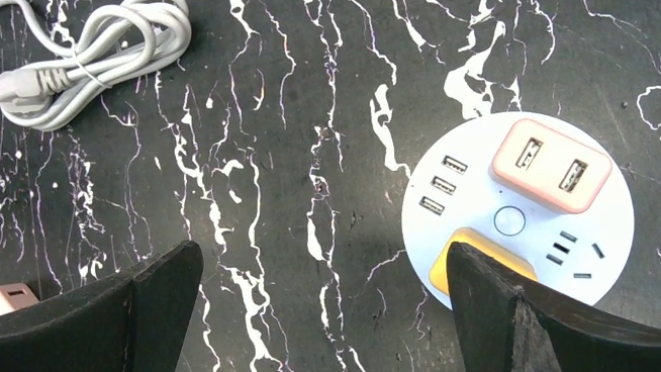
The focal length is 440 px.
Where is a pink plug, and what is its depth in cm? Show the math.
Position in the image: (553, 165)
Edge pixels: (502, 142), (600, 190)
Size in the image = √((600 - 502)² + (190 - 142)²) = 109 px
Real size ≈ 4.0 cm
Distance from the camera = focal length × real size / size in the image = 440 × 4.0 / 109 = 16.1 cm
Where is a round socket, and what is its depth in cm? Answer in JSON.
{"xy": [614, 226], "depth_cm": 20.2}
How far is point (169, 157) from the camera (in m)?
0.31
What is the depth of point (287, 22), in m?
0.29
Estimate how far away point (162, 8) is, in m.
0.28
